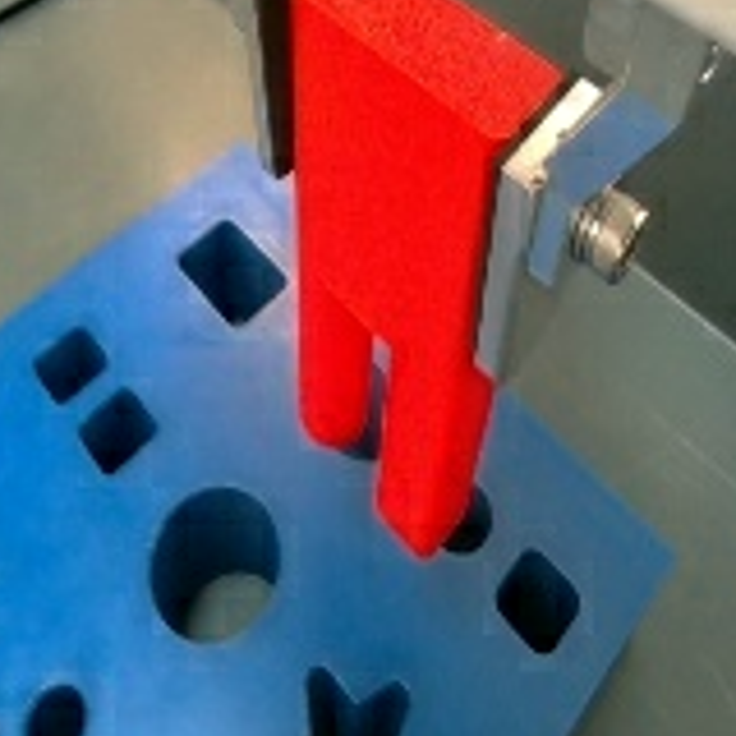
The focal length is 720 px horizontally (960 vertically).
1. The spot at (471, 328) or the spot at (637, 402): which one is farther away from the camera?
the spot at (637, 402)
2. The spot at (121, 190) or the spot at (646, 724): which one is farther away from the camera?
the spot at (121, 190)
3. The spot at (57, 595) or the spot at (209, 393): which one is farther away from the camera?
the spot at (209, 393)
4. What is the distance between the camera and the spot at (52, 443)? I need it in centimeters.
approximately 25.8 centimeters
